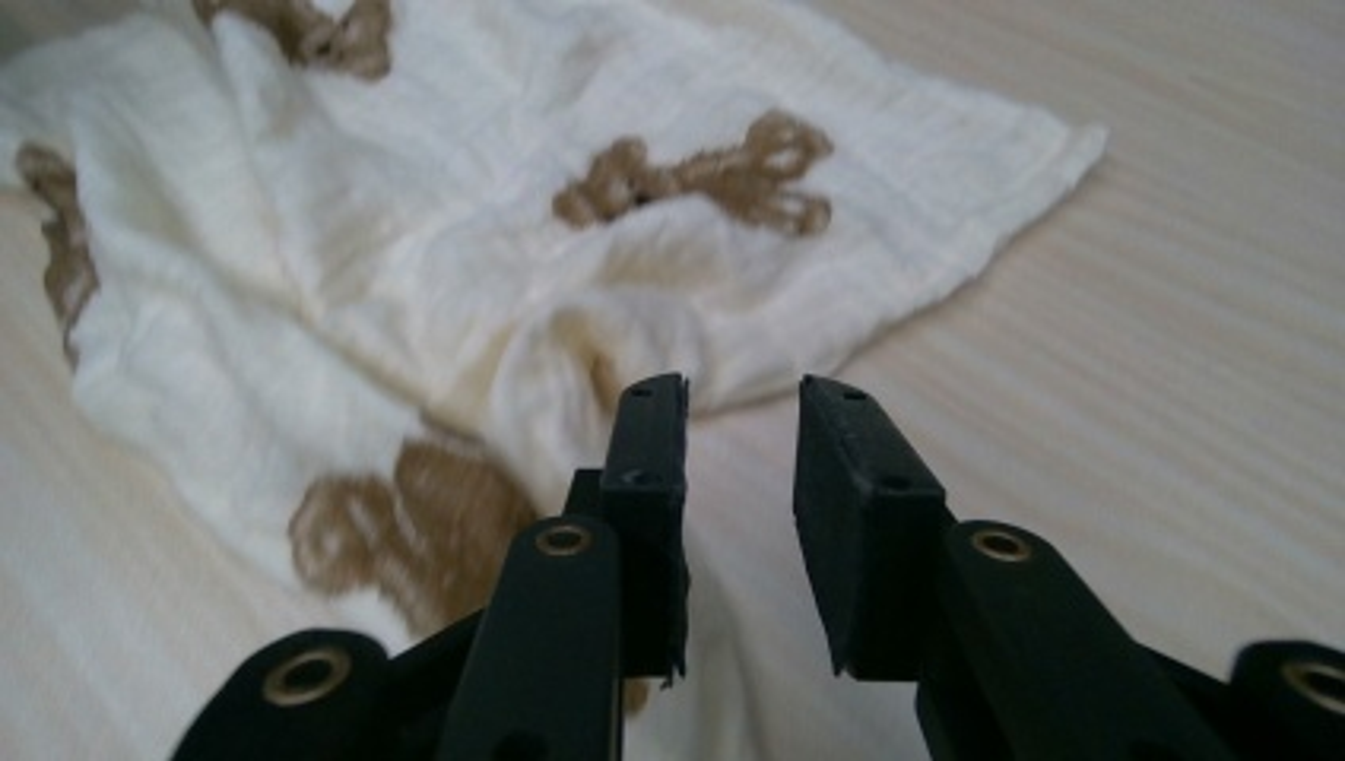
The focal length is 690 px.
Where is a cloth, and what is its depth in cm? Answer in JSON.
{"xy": [353, 286], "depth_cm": 17.9}
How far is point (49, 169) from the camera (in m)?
0.20
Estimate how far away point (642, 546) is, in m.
0.07
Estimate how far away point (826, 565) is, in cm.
8.4
